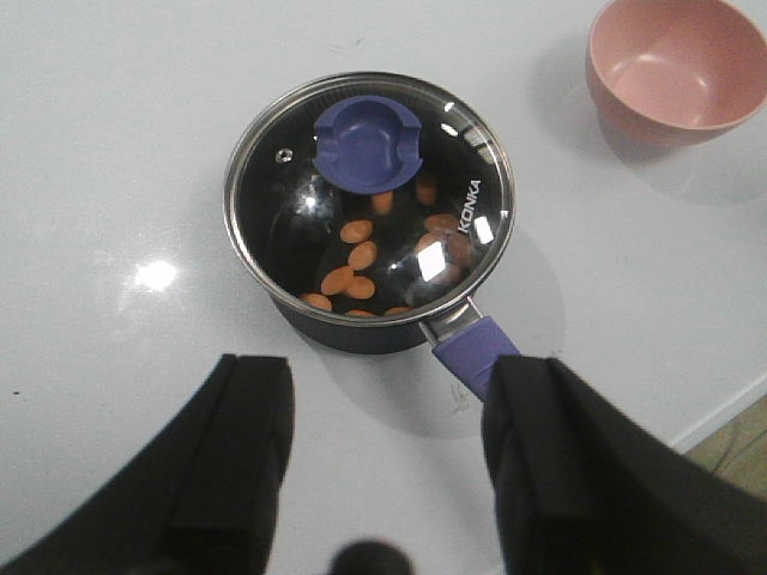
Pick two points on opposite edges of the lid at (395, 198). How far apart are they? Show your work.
Actual size ≈ 17.0 cm
Endpoints: (225, 198), (512, 198)
Apparent size = 512 - 225 = 287 px
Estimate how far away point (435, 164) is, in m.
0.360
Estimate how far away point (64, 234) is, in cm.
43.5
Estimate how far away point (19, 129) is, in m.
0.469
